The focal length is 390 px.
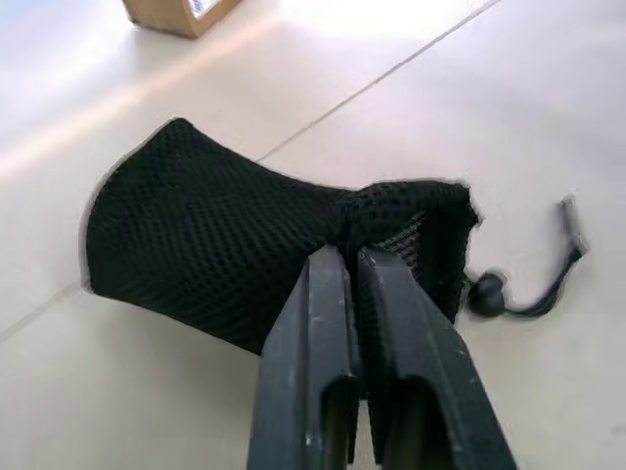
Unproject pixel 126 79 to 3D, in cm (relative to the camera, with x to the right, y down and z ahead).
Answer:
(-13.3, -11.3, 27.2)

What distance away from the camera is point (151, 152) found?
163 mm

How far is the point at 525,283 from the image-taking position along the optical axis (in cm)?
14.5

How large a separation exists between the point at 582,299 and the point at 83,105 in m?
0.306

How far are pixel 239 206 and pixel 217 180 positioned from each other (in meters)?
0.026

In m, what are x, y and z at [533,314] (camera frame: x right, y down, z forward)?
(0.080, 0.028, 0.138)

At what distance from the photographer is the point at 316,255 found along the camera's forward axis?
8.8 centimetres

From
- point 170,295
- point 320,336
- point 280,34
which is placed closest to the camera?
point 320,336

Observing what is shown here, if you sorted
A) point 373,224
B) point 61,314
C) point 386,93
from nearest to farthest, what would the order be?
point 373,224 → point 61,314 → point 386,93

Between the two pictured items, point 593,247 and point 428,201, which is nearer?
point 428,201

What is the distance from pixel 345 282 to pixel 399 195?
35 millimetres

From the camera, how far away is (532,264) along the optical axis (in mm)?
149

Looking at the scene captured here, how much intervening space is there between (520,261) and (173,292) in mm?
131

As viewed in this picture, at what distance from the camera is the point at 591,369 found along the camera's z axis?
12.5 centimetres

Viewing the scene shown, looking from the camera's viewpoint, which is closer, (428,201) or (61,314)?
(428,201)

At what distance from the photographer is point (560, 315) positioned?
0.447 ft

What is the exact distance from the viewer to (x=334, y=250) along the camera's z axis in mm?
93

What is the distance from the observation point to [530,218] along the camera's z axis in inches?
6.31

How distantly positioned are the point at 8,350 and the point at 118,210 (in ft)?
0.256

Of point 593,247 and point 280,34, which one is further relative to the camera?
point 280,34

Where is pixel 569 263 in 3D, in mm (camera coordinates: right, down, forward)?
(100, 11, 147)

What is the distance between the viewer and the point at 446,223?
113mm

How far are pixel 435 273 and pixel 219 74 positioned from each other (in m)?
0.213
